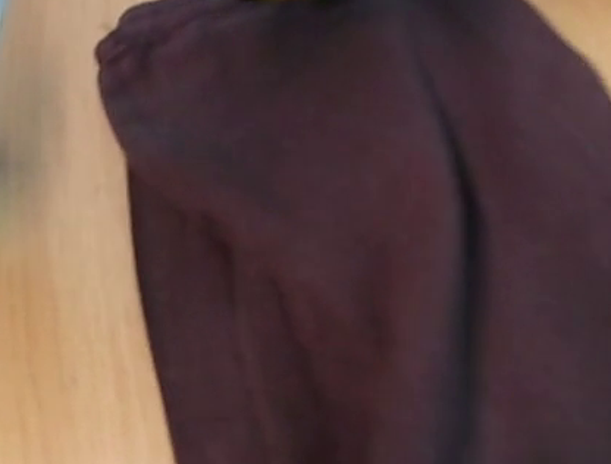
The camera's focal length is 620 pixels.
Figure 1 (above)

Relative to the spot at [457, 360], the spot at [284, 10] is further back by 4.3 inches.
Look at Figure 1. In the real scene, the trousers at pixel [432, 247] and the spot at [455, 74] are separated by 3.6 inches, point to point.
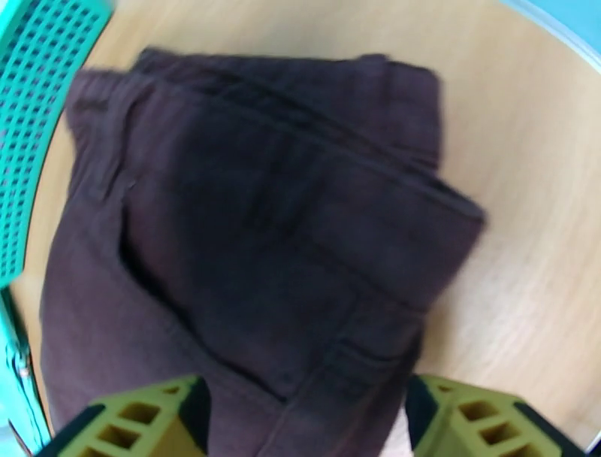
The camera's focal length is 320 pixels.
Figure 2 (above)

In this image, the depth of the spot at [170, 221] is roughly 4.7 inches.
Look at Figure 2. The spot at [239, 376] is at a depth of 4.6 inches.
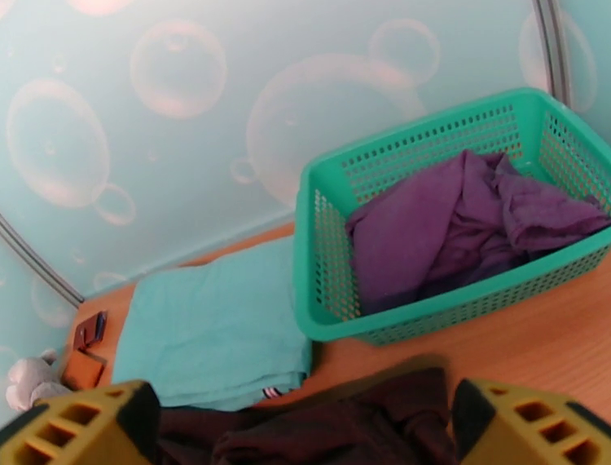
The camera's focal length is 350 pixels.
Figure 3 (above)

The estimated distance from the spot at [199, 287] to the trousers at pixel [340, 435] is 12.7 inches.
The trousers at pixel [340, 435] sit 9.7 inches from the camera.
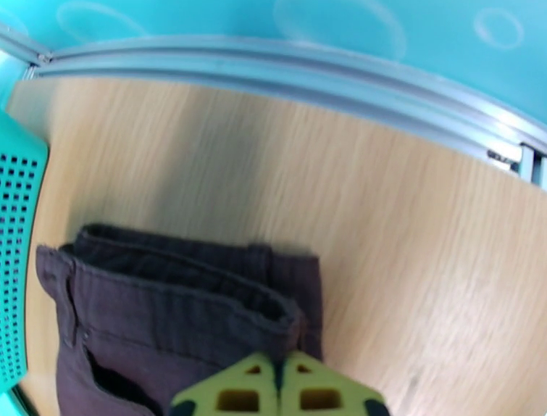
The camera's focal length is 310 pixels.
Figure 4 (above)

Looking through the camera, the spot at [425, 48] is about 6.3 inches away.
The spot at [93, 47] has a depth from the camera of 11.8 inches.
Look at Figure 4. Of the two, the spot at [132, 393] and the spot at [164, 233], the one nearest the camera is the spot at [132, 393].
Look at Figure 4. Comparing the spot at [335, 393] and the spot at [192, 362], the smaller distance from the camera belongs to the spot at [335, 393].
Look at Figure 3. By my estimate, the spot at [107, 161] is 20.5 inches from the camera.
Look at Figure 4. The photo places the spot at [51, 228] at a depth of 8.3 inches.
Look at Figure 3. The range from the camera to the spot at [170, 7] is 14.1 inches.
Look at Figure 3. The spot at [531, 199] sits 10.2 inches from the camera.
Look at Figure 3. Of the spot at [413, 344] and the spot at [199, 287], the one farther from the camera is the spot at [199, 287].
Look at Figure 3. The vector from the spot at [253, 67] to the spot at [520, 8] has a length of 16.0 inches.
